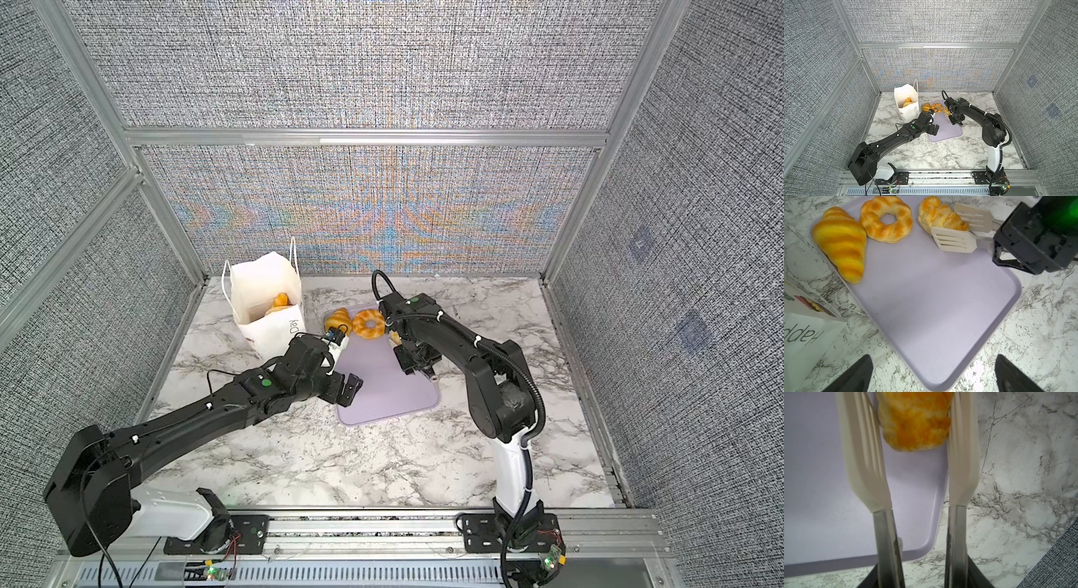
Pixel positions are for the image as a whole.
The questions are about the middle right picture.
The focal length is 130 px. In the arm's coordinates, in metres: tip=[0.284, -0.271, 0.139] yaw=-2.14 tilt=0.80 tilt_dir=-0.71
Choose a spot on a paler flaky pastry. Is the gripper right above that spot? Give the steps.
Paler flaky pastry: at (933, 216)
Spot straight below the gripper: (920, 346)
Gap right in the image ≈ 0.020 m
Gap up in the image ≈ 0.227 m
Image right, in the arm's axes = (cos(yaw), sin(yaw)) = (cos(-2.14), sin(-2.14)) = (-0.539, -0.842)
Image up, in the arm's axes = (-sin(yaw), cos(yaw)) = (0.842, -0.539)
Move = gap right × image right + gap up × image up = 0.020 × (-0.539, -0.842) + 0.227 × (0.842, -0.539) = (0.180, -0.139) m
New position = tip + move = (0.284, -0.271) + (0.180, -0.139) = (0.464, -0.410) m
Distance to move = √(0.180² + (-0.139)²) = 0.227 m
Lined up (within 0.02 m)? 0.227 ≥ 0.02, so no
